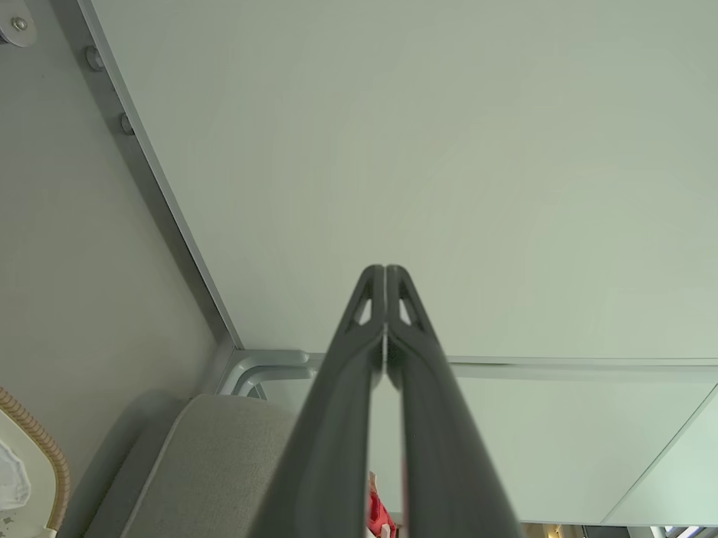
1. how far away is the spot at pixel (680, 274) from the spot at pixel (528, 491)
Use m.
1.05 metres
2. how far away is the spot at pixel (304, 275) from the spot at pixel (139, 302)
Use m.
0.31 metres
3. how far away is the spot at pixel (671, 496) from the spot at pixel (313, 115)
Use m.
1.72 metres
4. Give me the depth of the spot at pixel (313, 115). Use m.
0.55 metres
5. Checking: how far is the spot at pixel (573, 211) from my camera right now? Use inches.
23 inches
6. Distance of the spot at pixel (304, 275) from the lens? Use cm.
77 centimetres
